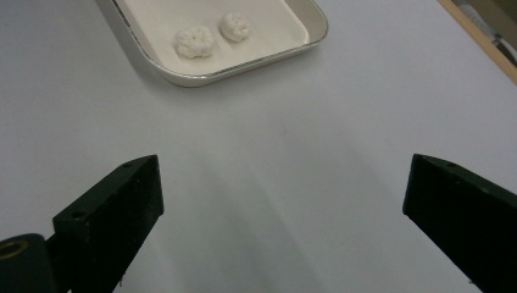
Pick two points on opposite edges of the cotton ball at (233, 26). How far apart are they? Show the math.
Real size: about 2.1 cm
Edge pixels: (221, 26), (249, 26)
Size in the image = 249 - 221 = 28 px
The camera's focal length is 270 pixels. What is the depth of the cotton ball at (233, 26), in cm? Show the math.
Distance from the camera = focal length * real size / size in the image = 270 * 2.1 / 28 = 20.2 cm
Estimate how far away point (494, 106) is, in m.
0.280
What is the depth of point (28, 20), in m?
0.156
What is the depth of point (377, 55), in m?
0.251
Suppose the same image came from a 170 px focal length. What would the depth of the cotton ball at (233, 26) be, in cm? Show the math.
Distance from the camera = focal length * real size / size in the image = 170 * 2.1 / 28 = 12.8 cm
